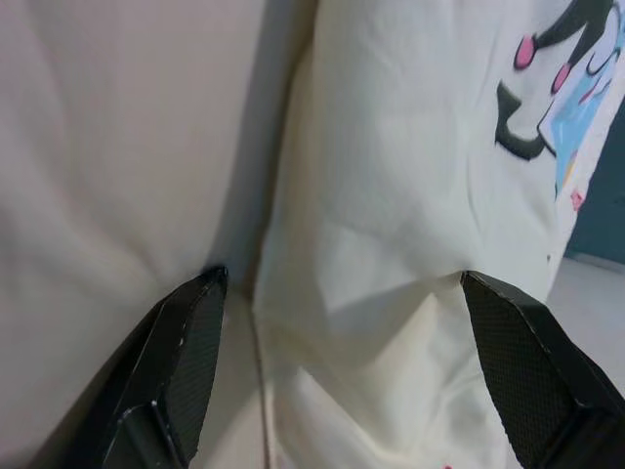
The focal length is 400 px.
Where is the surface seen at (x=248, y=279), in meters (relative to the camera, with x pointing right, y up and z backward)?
(-0.017, -0.012, -0.106)

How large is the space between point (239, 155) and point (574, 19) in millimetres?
124

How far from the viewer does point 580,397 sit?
6.6 centimetres

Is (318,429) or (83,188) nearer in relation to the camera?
(83,188)

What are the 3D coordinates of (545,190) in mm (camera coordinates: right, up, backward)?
(90, 17, -154)

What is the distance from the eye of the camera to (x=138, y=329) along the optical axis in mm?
86

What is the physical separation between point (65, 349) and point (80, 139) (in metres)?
0.040

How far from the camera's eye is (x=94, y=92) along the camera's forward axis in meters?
0.068

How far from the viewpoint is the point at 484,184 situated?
0.122 meters

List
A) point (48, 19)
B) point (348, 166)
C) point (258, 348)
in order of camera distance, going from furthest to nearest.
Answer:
point (258, 348) > point (348, 166) > point (48, 19)

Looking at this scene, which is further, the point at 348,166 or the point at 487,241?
the point at 487,241

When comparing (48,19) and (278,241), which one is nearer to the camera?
(48,19)

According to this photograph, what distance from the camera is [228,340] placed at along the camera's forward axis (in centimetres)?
10.7

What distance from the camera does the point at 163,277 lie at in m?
0.088

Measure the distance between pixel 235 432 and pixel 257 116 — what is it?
0.096 metres

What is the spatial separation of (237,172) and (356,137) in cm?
2.8

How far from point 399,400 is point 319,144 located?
83 mm

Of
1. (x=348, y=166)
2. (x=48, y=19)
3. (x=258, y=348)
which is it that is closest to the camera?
(x=48, y=19)

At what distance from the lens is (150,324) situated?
0.293ft

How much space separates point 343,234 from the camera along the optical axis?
0.296 feet

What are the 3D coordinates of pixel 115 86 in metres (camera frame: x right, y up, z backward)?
(-0.035, 0.026, -0.070)

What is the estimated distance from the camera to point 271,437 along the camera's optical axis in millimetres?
139

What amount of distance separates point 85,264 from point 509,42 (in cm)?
11.9
